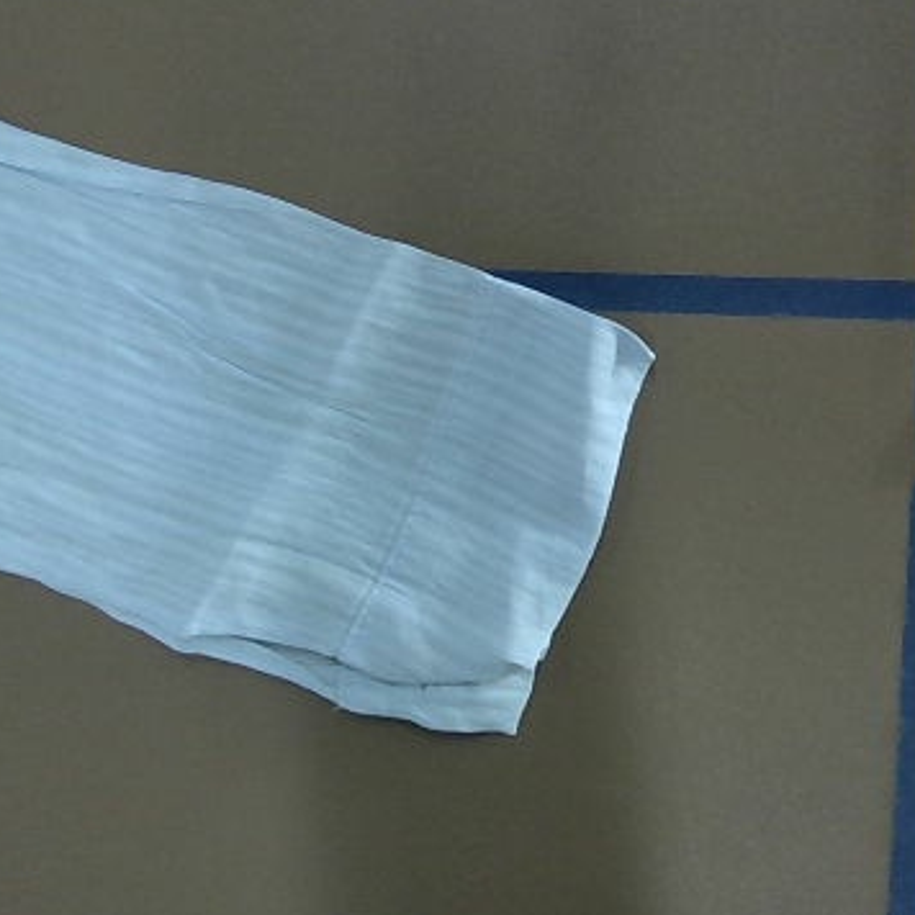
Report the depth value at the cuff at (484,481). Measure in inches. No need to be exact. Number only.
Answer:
13
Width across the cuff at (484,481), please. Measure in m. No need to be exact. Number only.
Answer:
0.05
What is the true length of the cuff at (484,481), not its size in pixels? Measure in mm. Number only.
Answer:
119
